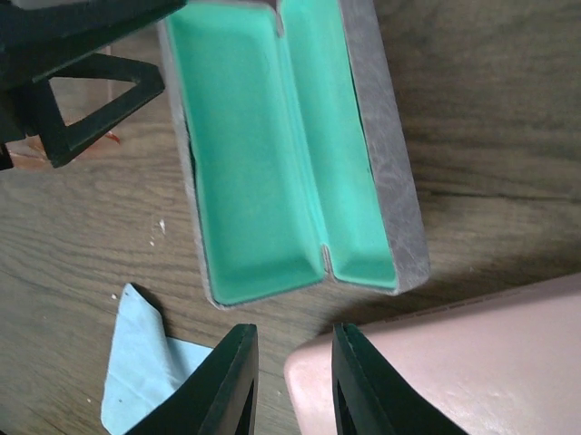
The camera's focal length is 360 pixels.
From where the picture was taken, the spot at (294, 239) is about 19.1 centimetres away.
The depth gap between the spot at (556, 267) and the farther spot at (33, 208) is 19.3 centimetres.
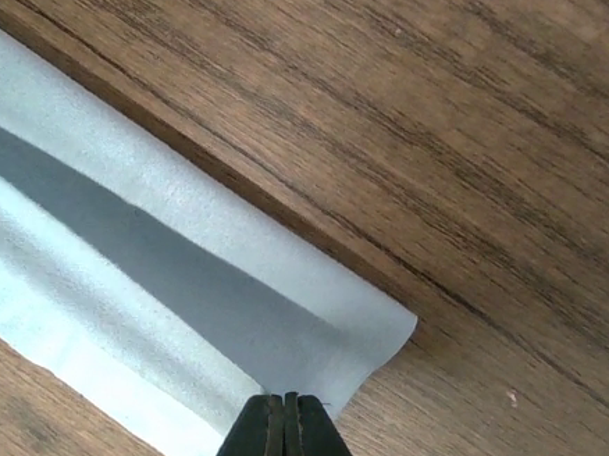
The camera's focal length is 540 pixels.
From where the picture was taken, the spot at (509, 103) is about 10.2 centimetres away.
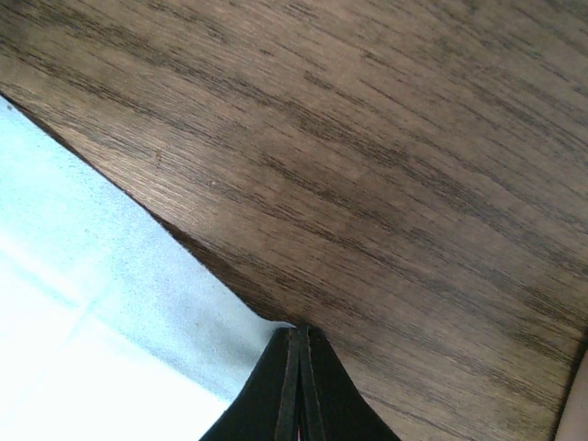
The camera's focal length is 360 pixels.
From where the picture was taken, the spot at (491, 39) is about 7.7 centimetres away.
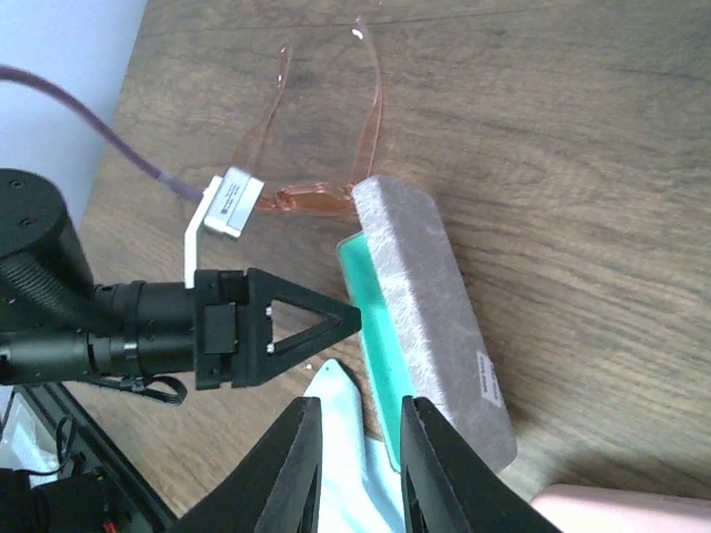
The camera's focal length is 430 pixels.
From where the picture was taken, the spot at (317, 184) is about 36.1 centimetres away.
